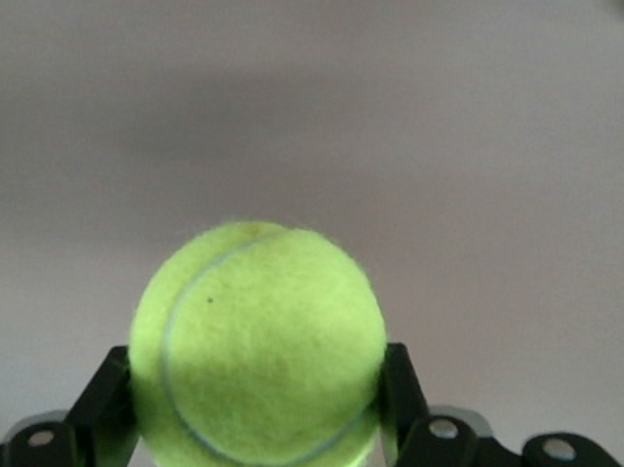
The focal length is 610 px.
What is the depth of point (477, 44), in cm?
36.6
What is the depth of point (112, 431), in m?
0.13
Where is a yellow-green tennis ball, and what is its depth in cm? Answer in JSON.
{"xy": [257, 340], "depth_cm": 12.6}
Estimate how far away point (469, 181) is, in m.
0.40
